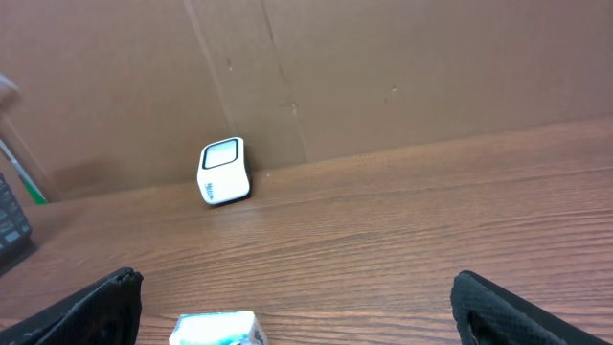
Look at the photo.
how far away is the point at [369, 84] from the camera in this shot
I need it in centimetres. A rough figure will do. 57cm.
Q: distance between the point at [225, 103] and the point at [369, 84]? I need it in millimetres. Straight line: 289mm.
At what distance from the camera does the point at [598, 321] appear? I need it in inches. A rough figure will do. Around 9in.
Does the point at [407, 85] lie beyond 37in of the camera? No.
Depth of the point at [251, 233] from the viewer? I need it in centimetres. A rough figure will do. Around 47cm.
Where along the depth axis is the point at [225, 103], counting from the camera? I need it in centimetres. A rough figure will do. It's 64cm away.
